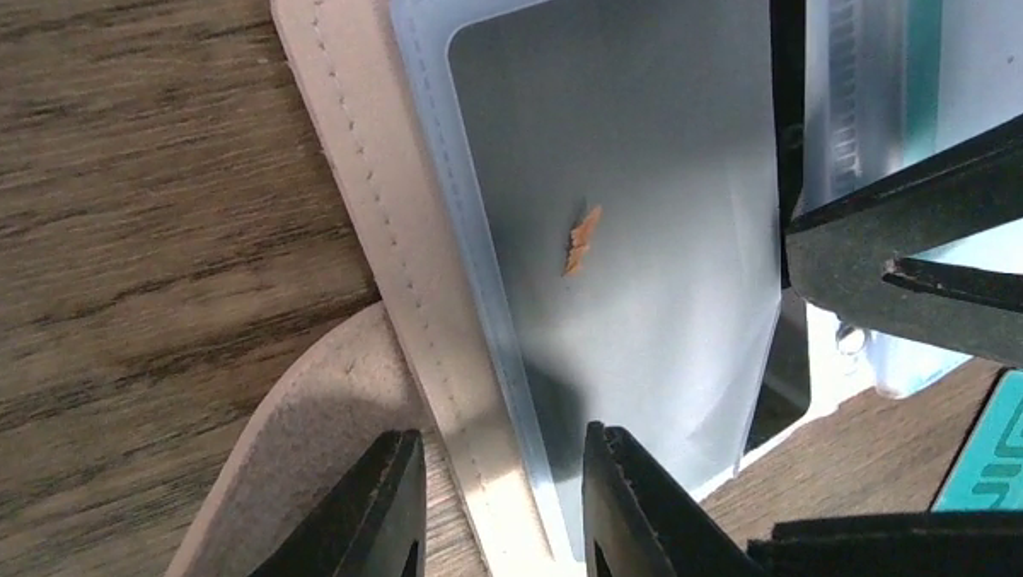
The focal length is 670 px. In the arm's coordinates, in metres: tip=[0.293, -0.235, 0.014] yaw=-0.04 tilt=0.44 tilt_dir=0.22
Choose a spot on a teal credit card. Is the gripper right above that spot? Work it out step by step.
Teal credit card: pixel (996, 470)
Where the gripper would land: (501, 461)
Gap right in the image: about 0.148 m
Gap up in the image: about -0.057 m
Image right, in the arm's axes = (cos(yaw), sin(yaw)) = (cos(-0.04), sin(-0.04)) = (0.999, -0.040)
Image up, in the arm's axes = (-sin(yaw), cos(yaw)) = (0.040, 0.999)
Move = gap right * image right + gap up * image up = 0.148 * (0.999, -0.040) + (-0.057) * (0.040, 0.999) = (0.146, -0.063) m
Target = tip + move = (0.293, -0.235) + (0.146, -0.063) = (0.439, -0.298) m
Length of the move = sqrt(0.146^2 + (-0.063)^2) = 0.159 m
Lined up (within 0.02 m)? 0.159 >= 0.02, so no
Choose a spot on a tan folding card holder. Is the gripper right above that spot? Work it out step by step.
Tan folding card holder: pixel (341, 0)
Where the gripper would land: (501, 461)
Gap right in the image: about -0.018 m
Gap up in the image: about 0.063 m
Image right, in the arm's axes = (cos(yaw), sin(yaw)) = (cos(-0.04), sin(-0.04)) = (0.999, -0.040)
Image up, in the arm's axes = (-sin(yaw), cos(yaw)) = (0.040, 0.999)
Move = gap right * image right + gap up * image up = -0.018 * (0.999, -0.040) + 0.063 * (0.040, 0.999) = (-0.015, 0.064) m
Target = tip + move = (0.293, -0.235) + (-0.015, 0.064) = (0.278, -0.171) m
Length of the move = sqrt((-0.015)^2 + 0.064^2) = 0.066 m
Lined up (within 0.02 m)? 0.066 >= 0.02, so no
